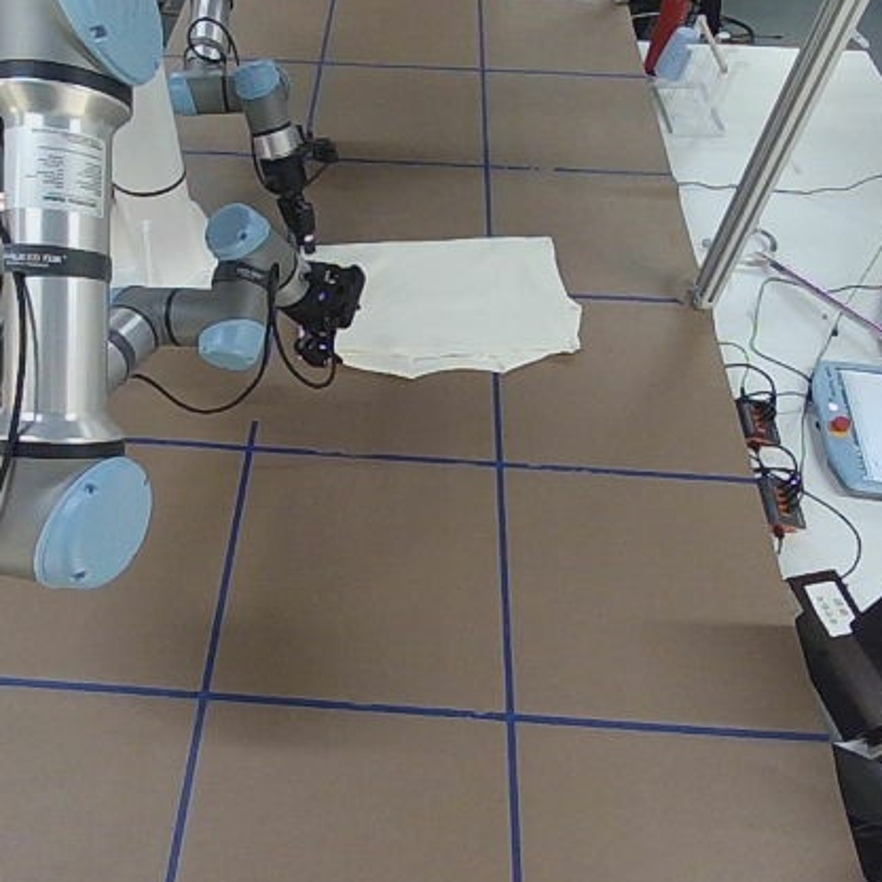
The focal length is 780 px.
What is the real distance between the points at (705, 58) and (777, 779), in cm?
169.6
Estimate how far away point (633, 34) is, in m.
2.049
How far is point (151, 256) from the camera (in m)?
1.355
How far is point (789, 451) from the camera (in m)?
1.340
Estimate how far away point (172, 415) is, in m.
1.278
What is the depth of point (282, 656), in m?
1.049
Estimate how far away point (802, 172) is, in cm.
185.6
